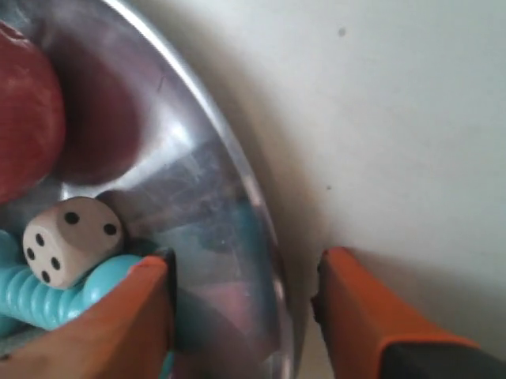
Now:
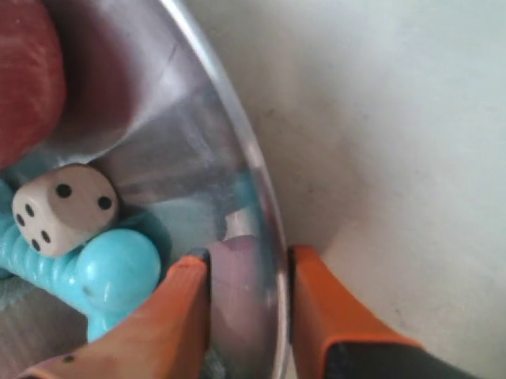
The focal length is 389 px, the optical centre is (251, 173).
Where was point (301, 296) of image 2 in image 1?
on the gripper
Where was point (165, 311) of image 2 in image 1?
on the gripper
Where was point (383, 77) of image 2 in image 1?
out of view
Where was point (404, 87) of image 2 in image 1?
out of view
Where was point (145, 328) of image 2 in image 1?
on the gripper
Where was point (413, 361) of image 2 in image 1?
on the gripper
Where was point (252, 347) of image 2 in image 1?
out of view
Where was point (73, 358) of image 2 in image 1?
on the gripper
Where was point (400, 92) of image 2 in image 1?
out of view
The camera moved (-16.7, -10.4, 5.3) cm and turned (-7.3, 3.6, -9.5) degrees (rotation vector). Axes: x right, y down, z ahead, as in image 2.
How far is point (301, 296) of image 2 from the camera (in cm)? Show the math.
Same point in image 1: it moves with the camera, so can't triangulate
Depth by eye ~ 9.6 cm
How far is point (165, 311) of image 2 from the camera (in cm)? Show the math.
Same point in image 1: it moves with the camera, so can't triangulate
Depth by eye ~ 8.0 cm
